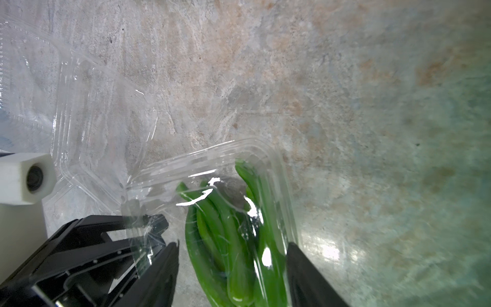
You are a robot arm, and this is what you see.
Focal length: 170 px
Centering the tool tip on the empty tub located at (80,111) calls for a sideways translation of 252 millimeters to the left.
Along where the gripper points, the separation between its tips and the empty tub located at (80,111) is 208 millimeters.
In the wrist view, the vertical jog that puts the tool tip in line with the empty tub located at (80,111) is 21 millimeters up.
